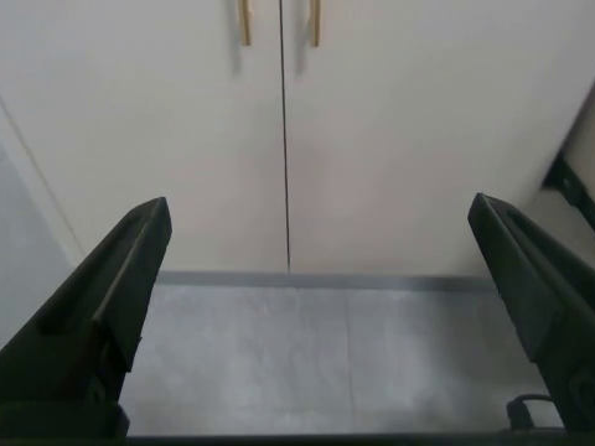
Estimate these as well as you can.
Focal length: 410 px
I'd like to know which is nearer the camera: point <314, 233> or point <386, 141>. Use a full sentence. The nearer to the camera, of point <314, 233> and point <386, 141>, is point <386, 141>.
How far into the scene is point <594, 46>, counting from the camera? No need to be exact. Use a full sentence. Along the camera's viewing axis, point <594, 46> is 50 centimeters out.
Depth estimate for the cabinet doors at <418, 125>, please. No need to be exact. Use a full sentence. The cabinet doors at <418, 125> lies at roughly 58 centimeters from the camera.
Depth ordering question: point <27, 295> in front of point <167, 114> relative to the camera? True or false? false
